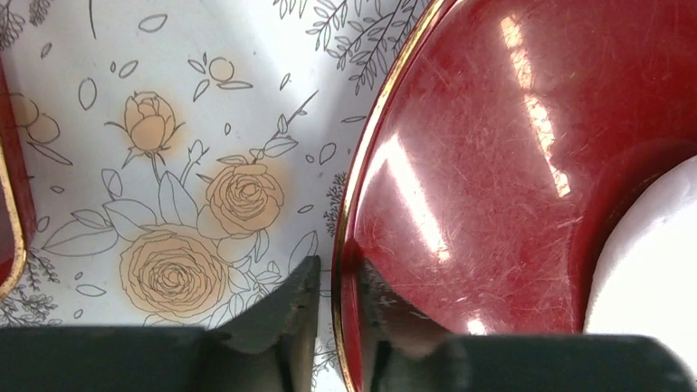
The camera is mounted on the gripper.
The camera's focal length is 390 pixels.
(1) Imagine arms parked at each side of the frame. Which arm, right or left, would need to stretch less to reach the round red plate @ (552,99)?
Solution: right
(2) On which side of the dough @ (658,275), left or right as the camera sees it, should a brace go so it doesn't tip when the gripper pushes it sideways?
Solution: right
(3) Relative to the round red plate @ (552,99), is steering to the left a move toward or away from it?
Solution: away from
